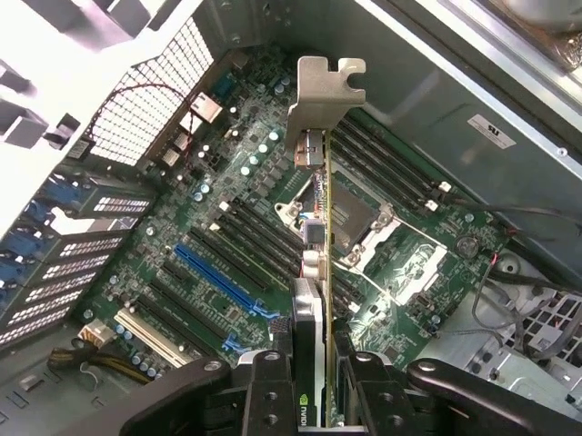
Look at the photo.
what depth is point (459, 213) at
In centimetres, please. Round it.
33
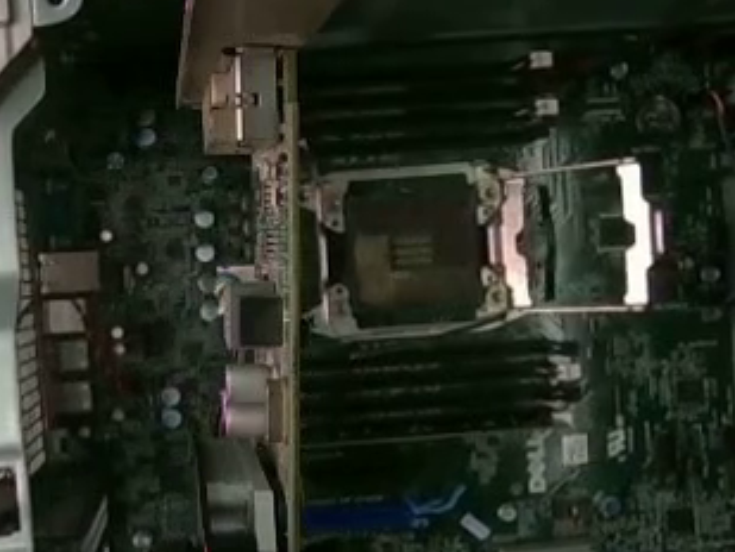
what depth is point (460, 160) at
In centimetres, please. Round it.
43
